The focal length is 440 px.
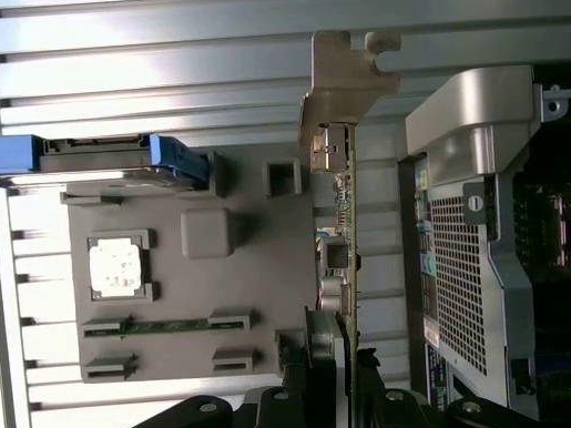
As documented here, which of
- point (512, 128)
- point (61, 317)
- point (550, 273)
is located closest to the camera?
point (512, 128)

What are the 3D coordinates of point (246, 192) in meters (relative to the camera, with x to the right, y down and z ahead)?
(-0.035, -0.019, 0.398)

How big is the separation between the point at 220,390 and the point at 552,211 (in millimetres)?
343

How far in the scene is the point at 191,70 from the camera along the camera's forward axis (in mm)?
405

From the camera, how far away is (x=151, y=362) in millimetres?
399

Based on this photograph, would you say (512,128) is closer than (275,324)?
Yes

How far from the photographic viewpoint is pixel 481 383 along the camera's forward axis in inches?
10.24

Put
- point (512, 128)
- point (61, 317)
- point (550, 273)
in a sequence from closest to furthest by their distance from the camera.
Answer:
point (512, 128) → point (550, 273) → point (61, 317)

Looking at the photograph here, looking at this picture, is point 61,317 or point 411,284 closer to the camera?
point 411,284

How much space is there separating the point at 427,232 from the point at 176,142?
0.211 m

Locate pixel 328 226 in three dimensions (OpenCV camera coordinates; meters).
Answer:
(0.039, 0.012, 0.397)

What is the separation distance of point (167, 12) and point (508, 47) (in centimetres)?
31.1

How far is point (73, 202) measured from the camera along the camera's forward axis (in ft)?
1.197

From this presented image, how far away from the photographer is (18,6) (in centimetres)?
41.6

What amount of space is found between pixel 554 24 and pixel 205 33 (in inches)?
12.54

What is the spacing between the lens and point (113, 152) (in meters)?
0.249

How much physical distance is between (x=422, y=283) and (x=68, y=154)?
0.289 m

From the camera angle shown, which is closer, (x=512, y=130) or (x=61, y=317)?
(x=512, y=130)

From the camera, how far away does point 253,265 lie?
397 mm

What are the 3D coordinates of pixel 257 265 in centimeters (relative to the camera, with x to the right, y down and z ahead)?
(-2.5, 4.7, 39.7)

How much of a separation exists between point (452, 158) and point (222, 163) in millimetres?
194

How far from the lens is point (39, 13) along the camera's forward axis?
41.4 centimetres

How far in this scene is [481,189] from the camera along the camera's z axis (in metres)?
0.243
